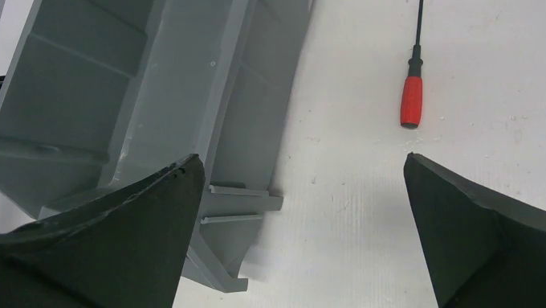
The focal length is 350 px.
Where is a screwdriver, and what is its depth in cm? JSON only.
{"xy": [413, 94], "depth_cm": 38.0}
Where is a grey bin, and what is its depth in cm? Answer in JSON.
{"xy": [150, 78], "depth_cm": 53.1}
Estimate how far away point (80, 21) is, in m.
0.436
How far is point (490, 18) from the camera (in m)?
0.390
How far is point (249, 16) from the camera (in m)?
0.300
